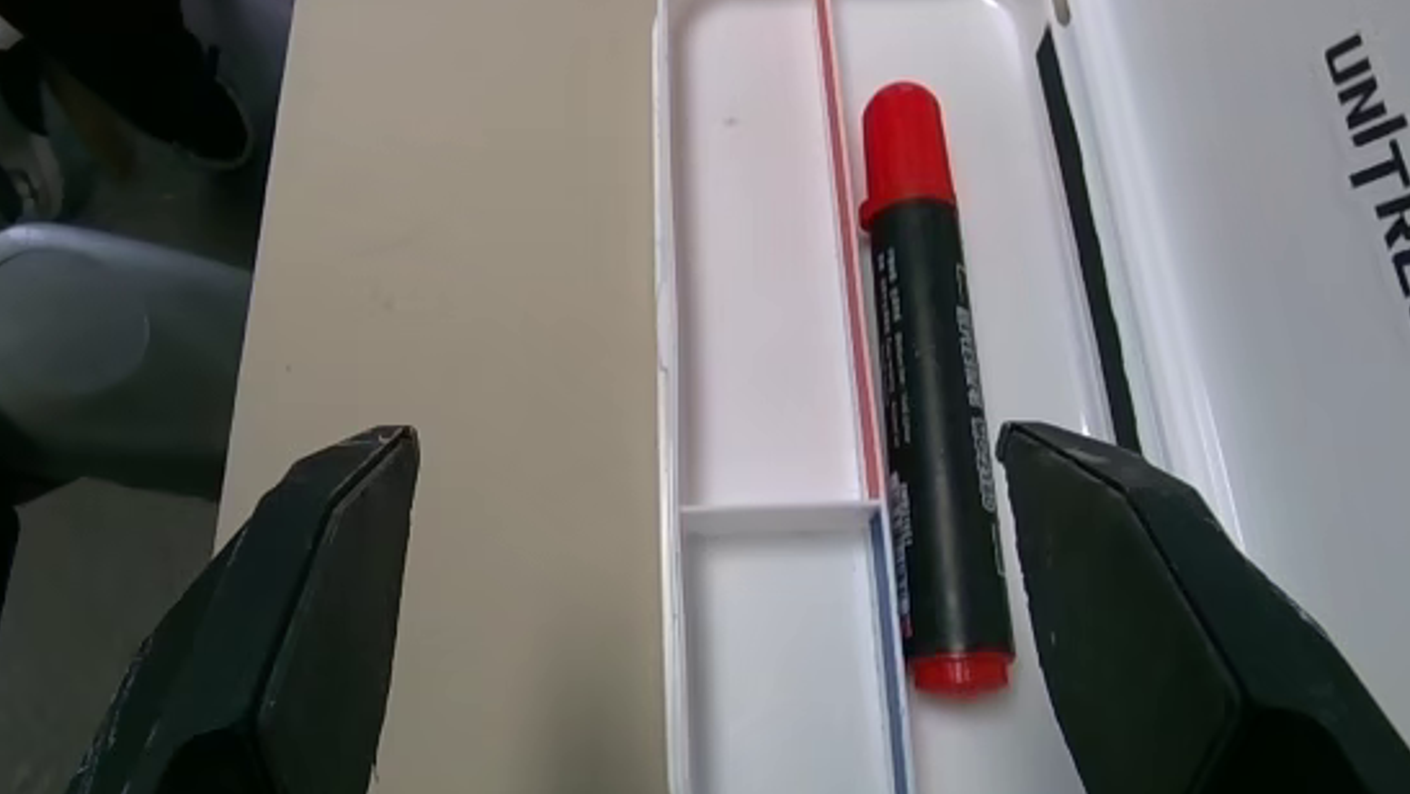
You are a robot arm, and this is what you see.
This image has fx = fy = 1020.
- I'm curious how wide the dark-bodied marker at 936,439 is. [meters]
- 0.017 m
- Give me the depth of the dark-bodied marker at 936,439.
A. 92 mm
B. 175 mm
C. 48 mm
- B
